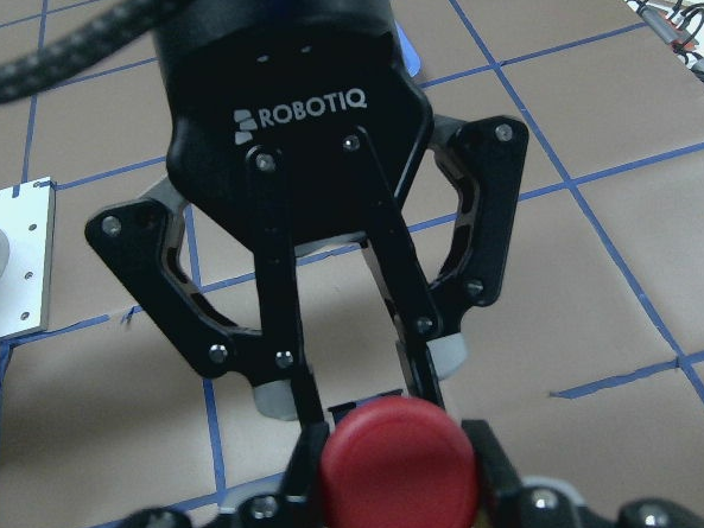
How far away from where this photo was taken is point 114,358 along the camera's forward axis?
2.109 feet

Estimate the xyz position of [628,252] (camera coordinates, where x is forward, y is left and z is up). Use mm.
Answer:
(625, -313, 13)

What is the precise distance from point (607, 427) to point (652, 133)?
0.40 meters

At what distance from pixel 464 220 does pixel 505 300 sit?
17.93 inches

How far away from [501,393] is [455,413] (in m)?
0.05

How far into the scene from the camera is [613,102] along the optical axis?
2.439 ft

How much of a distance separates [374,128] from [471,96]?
0.67 m

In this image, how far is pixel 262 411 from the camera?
17.0cm

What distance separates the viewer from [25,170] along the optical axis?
833 millimetres

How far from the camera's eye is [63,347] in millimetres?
660

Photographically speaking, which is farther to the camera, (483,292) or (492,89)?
(492,89)

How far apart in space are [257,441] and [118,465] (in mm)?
148

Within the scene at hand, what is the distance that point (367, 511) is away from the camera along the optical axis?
128 mm

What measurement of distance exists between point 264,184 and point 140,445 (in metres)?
0.51

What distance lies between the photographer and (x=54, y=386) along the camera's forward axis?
63.4cm

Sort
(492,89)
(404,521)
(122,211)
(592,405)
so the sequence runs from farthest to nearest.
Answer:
(492,89), (592,405), (122,211), (404,521)

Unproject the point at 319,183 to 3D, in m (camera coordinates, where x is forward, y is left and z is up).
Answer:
(0.166, 0.010, 0.024)

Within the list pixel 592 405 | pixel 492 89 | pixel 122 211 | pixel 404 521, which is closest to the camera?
pixel 404 521

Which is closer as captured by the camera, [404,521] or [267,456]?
[404,521]

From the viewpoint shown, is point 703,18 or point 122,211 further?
point 703,18

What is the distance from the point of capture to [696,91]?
0.73 metres

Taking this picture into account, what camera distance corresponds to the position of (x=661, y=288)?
0.60m

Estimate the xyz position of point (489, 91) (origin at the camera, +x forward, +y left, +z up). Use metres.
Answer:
(0.786, -0.197, 0.246)
